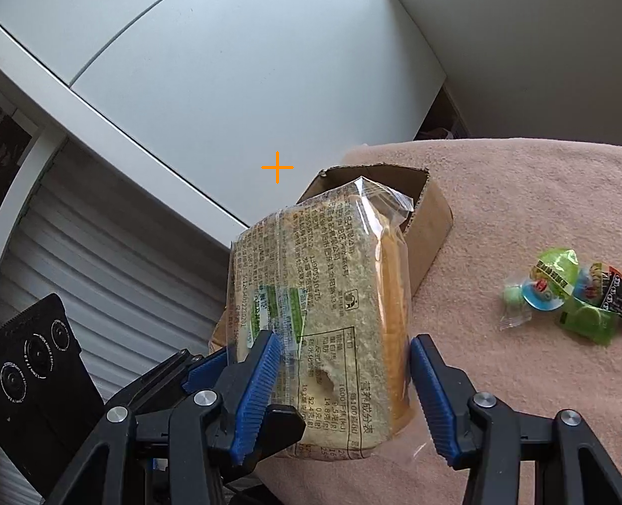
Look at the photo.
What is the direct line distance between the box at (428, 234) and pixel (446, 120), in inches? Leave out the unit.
26.3

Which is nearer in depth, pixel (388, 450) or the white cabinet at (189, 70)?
pixel (388, 450)

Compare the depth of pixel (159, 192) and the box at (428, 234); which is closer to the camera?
box at (428, 234)

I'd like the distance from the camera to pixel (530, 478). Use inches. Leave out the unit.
4.6

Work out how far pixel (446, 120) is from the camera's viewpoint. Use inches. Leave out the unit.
29.1

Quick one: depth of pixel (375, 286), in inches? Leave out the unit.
4.0

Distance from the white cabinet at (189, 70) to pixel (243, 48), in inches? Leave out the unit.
3.5

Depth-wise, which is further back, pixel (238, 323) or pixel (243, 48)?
pixel (243, 48)

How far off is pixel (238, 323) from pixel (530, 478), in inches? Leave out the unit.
8.0

